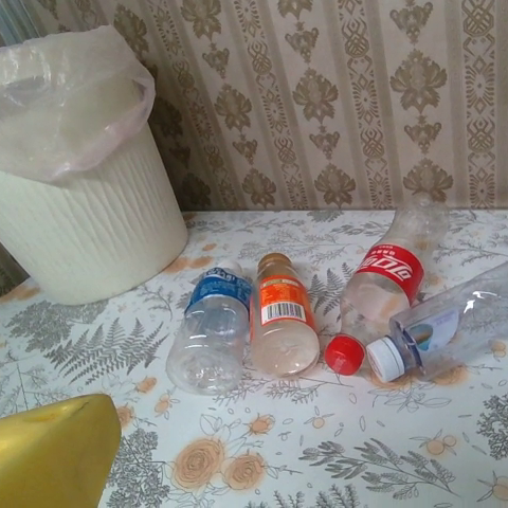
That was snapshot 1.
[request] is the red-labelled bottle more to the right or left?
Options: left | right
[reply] right
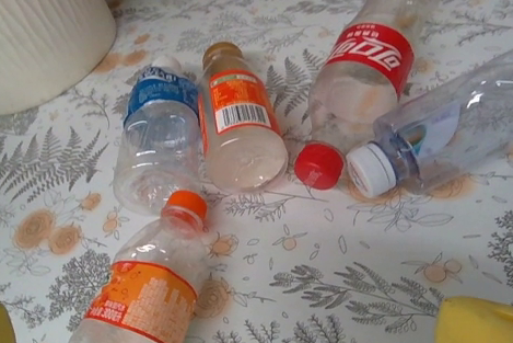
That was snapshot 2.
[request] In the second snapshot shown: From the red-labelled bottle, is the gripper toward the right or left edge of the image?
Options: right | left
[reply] left
